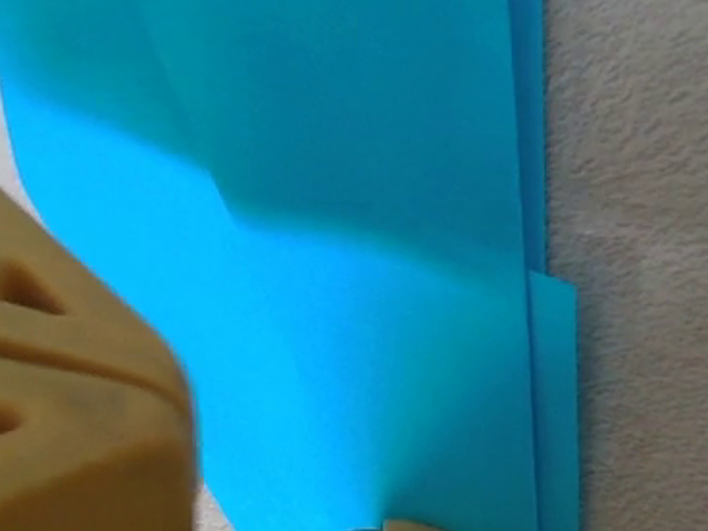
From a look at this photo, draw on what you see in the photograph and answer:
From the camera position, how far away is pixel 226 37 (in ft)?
0.280

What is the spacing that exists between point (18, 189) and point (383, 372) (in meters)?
0.085

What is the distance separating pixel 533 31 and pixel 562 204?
15 mm

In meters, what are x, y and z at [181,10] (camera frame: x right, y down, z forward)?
(-0.020, -0.030, 0.089)

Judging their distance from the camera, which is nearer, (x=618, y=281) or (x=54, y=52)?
(x=618, y=281)

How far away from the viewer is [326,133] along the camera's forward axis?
79mm

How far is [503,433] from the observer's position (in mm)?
74

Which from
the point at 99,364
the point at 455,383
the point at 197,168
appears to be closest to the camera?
the point at 99,364

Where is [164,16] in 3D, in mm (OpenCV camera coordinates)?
(-22, -30, 92)

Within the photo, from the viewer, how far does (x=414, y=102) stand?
0.071 meters

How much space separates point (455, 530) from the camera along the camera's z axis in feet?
0.270

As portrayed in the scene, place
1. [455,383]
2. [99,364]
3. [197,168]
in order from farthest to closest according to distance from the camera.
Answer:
[197,168] → [455,383] → [99,364]

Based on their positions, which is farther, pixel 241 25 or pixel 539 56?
pixel 241 25

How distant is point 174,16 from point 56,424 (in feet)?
0.195

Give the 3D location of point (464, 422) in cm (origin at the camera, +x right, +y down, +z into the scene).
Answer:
(1.1, 1.6, 7.7)

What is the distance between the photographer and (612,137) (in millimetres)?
61

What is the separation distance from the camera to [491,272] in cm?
7.0

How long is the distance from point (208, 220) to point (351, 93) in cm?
3.2

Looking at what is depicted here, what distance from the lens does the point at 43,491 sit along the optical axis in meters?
0.042

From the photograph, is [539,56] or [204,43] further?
[204,43]

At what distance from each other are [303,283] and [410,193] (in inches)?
0.82

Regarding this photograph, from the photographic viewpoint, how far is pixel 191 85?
9.2 cm
